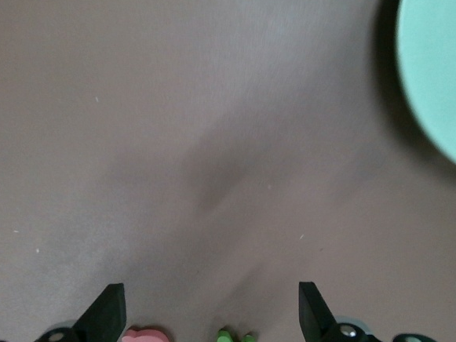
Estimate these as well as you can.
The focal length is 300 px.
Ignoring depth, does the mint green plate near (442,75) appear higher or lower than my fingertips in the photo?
Higher.
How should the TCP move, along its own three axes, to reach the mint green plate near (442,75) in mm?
Right: 156 mm, up: 125 mm, forward: 56 mm.
